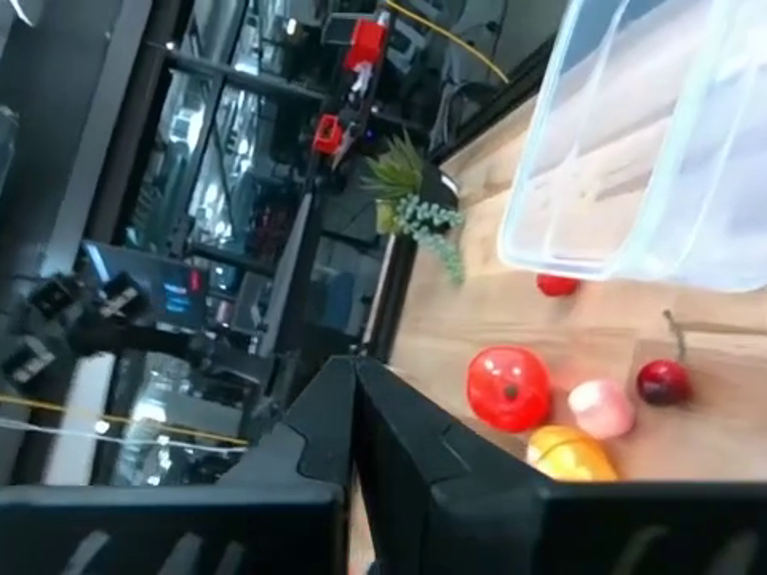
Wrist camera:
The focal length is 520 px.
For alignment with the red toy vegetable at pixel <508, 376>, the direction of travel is right.
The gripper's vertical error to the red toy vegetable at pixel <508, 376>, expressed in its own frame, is 124 millimeters down.
